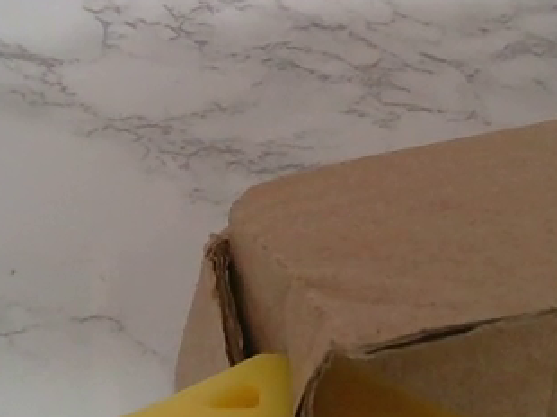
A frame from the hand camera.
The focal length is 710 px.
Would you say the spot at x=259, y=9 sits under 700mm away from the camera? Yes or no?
Yes
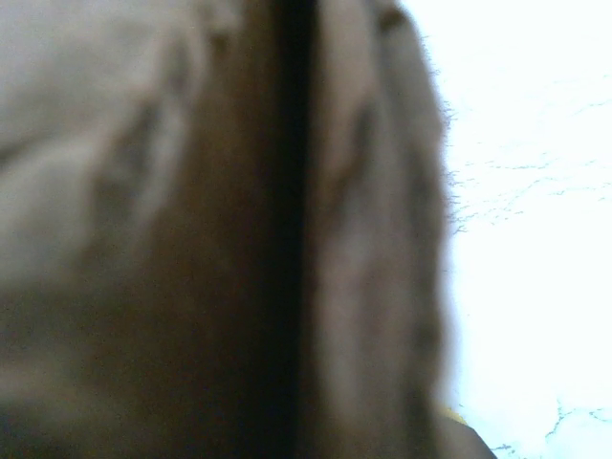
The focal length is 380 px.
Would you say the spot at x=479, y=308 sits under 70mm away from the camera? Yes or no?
No
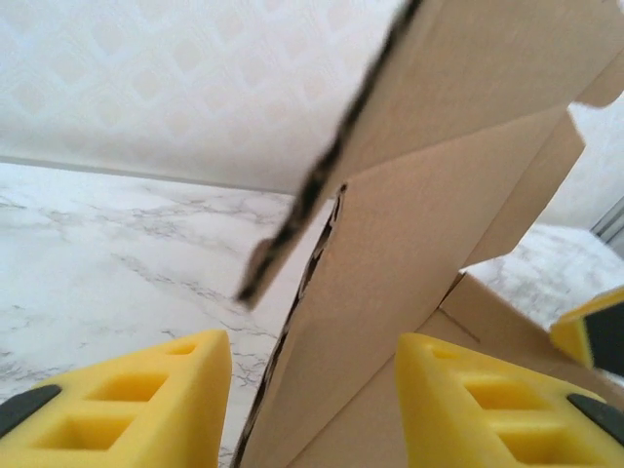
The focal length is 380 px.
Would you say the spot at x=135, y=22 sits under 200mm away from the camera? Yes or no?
No
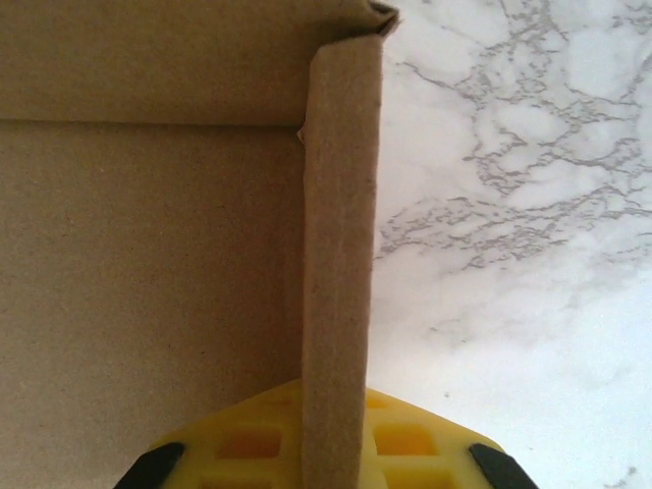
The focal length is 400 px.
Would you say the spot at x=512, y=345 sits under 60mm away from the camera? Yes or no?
No
